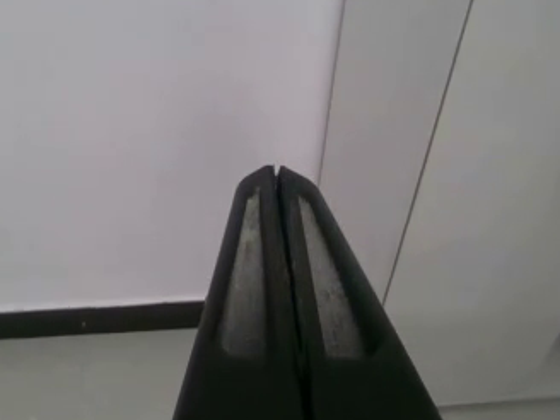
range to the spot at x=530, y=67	38.7 centimetres
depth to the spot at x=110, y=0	52.8 centimetres
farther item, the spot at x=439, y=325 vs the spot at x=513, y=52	the spot at x=439, y=325
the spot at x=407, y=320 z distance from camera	55.7 centimetres
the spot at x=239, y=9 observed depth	56.0 centimetres
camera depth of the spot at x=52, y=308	75.9 centimetres
